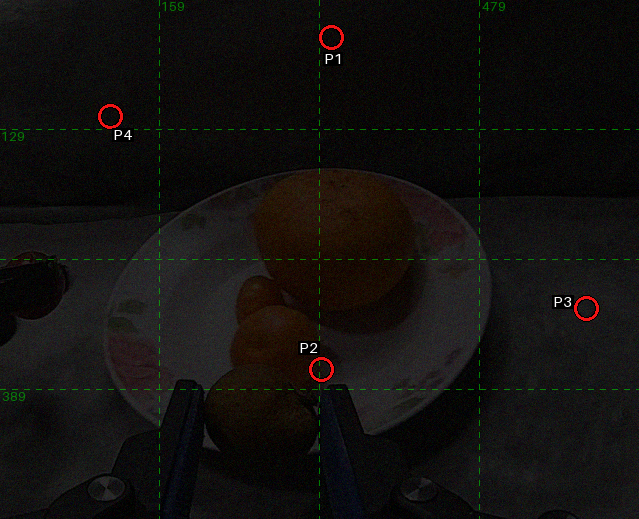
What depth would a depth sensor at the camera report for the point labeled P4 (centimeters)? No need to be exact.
28 centimetres
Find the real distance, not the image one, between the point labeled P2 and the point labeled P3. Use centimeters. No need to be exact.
13 centimetres
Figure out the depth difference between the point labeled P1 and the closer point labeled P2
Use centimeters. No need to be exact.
3 centimetres
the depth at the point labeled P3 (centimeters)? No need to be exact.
21 centimetres
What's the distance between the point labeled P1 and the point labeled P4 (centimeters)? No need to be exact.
15 centimetres
